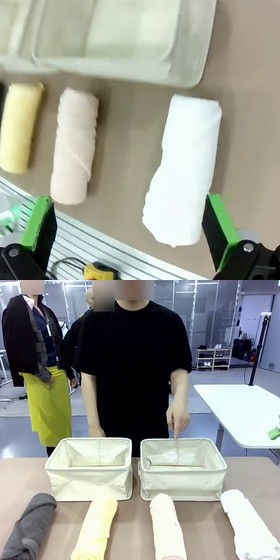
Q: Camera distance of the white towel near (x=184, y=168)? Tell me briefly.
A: Estimated at 13.9 inches.
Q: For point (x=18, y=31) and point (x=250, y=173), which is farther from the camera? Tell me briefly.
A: That would be point (x=18, y=31).
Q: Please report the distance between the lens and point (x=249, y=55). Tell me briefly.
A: Around 14.6 inches.
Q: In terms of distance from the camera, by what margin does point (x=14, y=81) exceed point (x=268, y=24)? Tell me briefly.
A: That's about 12.4 inches.
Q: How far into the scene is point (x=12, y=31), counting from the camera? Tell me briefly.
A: 26.4 inches.
